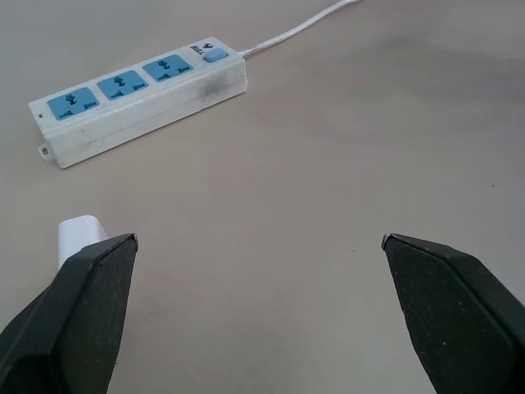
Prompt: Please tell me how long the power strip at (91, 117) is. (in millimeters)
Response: About 162 mm.

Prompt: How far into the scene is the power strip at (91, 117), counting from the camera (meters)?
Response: About 0.27 m.

